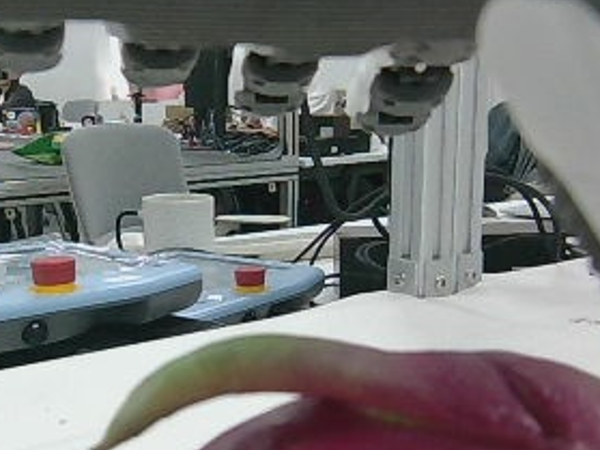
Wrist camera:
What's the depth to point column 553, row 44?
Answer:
roughly 8.1 centimetres
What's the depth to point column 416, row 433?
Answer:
roughly 13.7 centimetres
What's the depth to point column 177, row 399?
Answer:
roughly 14.2 centimetres
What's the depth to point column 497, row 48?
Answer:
roughly 8.5 centimetres
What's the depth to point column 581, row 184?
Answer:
roughly 8.4 centimetres
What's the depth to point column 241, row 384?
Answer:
roughly 14.3 centimetres
